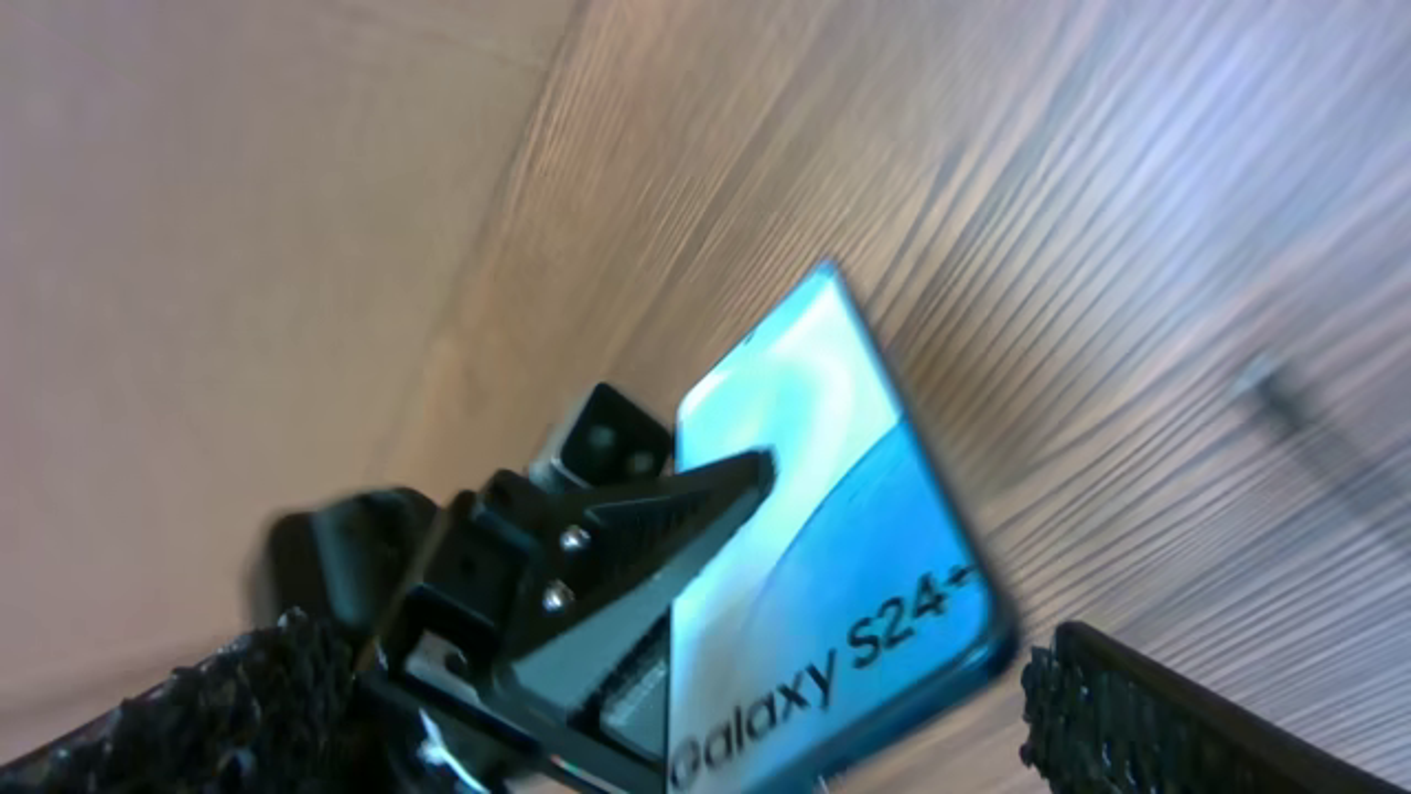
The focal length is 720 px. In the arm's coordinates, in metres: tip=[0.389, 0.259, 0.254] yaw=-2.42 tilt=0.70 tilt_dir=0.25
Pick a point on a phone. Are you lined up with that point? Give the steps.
Phone: at (845, 625)
Spot straight below the gripper: (871, 544)
Error right in the picture ≈ -0.001 m
Error up in the picture ≈ -0.013 m
Picture right, in the arm's axes = (cos(yaw), sin(yaw)) = (cos(-2.42), sin(-2.42)) = (-0.751, -0.661)
Picture up, in the arm's axes = (-sin(yaw), cos(yaw)) = (0.661, -0.751)
Move = error right * picture right + error up * picture up = -0.001 * (-0.751, -0.661) + (-0.013) * (0.661, -0.751) = (-0.008, 0.010) m
Target = tip + move = (0.389, 0.259) + (-0.008, 0.010) = (0.381, 0.269) m
Distance to move = sqrt((-0.008)^2 + 0.010^2) = 0.013 m
Lined up (within 0.02 m)? 0.013 < 0.02, so yes
